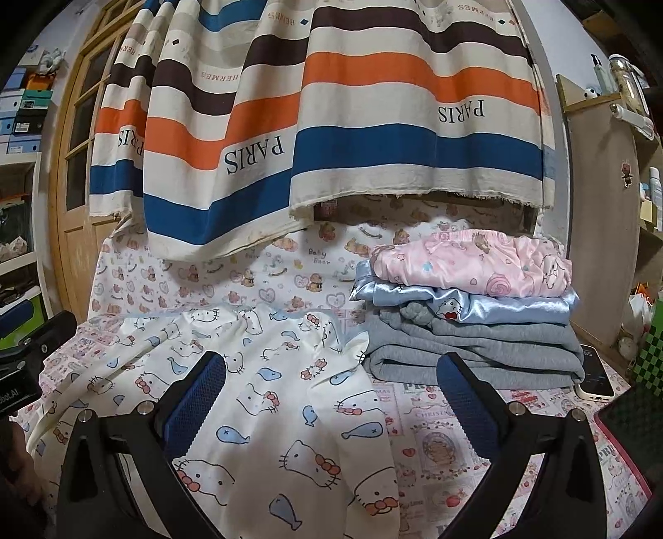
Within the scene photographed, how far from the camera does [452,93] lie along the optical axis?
356mm

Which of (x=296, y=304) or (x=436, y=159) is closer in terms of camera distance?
(x=436, y=159)

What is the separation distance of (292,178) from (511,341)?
13.54 inches

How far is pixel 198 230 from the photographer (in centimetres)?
37.7

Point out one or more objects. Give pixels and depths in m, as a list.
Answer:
- pants (257, 393): 0.232 m

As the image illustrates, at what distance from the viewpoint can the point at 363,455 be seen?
0.16m

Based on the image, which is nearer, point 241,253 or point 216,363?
point 216,363

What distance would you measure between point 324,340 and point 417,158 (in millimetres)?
292

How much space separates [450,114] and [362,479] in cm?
56.9

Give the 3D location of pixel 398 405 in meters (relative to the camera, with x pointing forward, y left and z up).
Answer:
(0.217, -0.063, -0.120)

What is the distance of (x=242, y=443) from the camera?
0.17 meters

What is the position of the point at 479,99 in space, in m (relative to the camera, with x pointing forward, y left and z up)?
(0.306, -0.259, 0.316)

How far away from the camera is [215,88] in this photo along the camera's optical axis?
38.2 cm

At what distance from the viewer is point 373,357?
0.846ft

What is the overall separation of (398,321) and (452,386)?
0.21 metres

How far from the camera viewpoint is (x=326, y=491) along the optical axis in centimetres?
13.0

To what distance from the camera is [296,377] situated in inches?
10.31

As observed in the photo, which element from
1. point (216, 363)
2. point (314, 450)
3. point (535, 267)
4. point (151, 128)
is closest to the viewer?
point (216, 363)
